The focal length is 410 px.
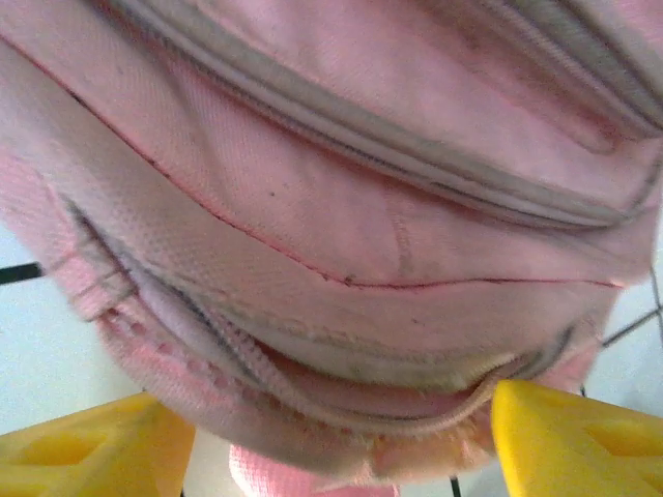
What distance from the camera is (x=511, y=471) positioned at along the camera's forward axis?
0.080 m

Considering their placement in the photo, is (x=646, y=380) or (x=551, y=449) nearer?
(x=551, y=449)

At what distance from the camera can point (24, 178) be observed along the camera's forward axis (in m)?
0.069

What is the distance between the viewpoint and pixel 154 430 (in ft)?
0.239

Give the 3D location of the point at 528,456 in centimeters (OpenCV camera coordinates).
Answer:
(3.5, 3.7, 7.3)

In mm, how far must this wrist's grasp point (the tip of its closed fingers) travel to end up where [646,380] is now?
254

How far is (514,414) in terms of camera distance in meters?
0.078

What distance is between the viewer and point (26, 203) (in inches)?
2.75

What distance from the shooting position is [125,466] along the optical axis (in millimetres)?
63

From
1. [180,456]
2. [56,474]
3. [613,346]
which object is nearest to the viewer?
[56,474]

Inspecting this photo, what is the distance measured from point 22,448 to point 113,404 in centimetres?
1.7

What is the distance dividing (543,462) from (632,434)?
15mm

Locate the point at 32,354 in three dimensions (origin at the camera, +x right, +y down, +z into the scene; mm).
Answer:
(-72, 24, 97)

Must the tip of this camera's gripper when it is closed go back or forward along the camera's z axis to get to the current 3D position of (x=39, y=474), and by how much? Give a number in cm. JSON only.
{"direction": "back", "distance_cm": 3.4}

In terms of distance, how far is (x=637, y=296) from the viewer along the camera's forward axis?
0.825 ft

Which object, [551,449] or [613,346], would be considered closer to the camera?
[551,449]

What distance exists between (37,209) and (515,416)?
94 millimetres

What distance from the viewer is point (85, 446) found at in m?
0.072

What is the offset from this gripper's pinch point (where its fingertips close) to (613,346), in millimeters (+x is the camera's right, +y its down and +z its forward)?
(161, 20, 141)

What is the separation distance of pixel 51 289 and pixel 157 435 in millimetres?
52

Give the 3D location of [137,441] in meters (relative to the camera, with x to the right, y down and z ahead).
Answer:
(-0.032, 0.031, 0.067)

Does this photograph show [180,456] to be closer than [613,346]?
Yes

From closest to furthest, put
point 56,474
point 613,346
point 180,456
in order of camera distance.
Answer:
point 56,474 → point 180,456 → point 613,346

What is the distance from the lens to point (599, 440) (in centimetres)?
7.0

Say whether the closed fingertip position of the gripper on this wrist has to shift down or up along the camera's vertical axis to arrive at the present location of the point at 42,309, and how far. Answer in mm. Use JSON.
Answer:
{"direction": "up", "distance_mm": 21}

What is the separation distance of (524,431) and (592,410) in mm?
12
